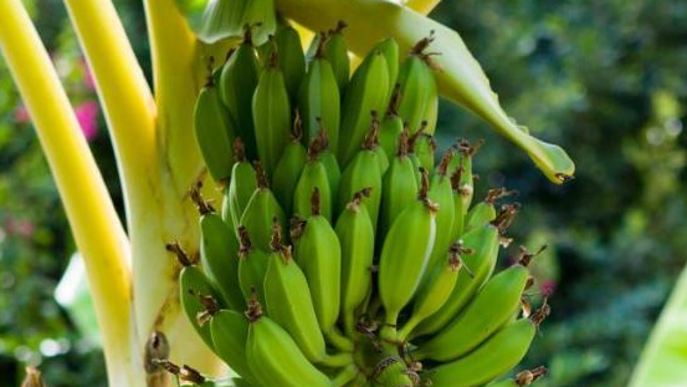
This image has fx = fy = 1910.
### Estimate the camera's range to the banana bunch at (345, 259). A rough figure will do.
Around 1.89 m.

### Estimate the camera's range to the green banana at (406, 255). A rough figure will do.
Around 1.88 m.

